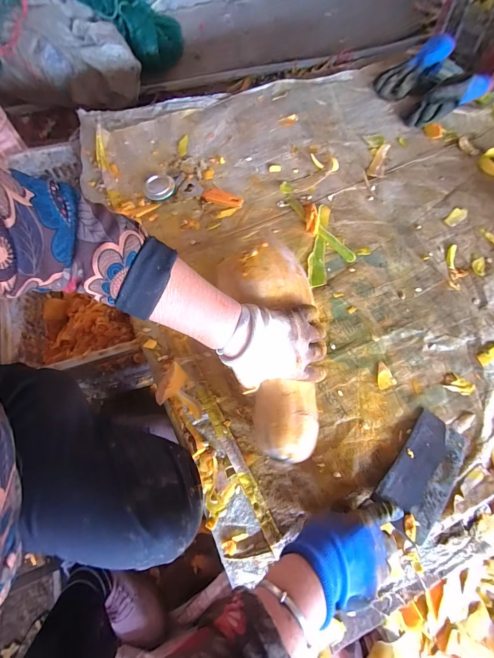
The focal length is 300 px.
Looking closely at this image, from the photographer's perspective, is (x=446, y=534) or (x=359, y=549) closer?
(x=359, y=549)

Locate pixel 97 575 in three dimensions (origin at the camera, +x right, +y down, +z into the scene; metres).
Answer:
(-0.274, 0.454, 0.554)

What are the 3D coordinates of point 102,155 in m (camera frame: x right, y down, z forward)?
(-0.297, -0.356, 0.618)

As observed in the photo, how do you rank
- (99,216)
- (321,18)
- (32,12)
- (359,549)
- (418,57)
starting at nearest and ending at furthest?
(99,216) < (359,549) < (418,57) < (32,12) < (321,18)

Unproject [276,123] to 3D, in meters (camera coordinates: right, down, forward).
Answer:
(0.068, -0.471, 0.690)

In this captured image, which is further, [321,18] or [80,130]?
[321,18]

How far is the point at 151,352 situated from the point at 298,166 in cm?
49.1

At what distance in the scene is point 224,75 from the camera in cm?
121.0

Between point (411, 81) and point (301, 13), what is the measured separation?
3.221 feet

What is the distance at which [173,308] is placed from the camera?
1.005 ft

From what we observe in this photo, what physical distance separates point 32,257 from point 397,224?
0.61 meters

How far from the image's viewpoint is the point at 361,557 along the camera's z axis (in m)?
0.32

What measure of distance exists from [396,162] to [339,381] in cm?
51.6

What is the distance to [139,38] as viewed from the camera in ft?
3.65

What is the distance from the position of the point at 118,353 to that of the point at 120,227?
0.969 feet

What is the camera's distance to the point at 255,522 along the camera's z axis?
41.5 centimetres

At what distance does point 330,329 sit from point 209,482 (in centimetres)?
30.4

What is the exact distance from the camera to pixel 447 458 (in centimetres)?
44.5

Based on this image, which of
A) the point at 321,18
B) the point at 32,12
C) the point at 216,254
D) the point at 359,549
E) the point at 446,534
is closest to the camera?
the point at 359,549

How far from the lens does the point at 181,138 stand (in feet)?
2.16

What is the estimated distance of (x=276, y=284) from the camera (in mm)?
389

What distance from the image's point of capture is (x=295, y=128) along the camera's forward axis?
0.69m

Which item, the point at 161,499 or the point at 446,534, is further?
the point at 446,534
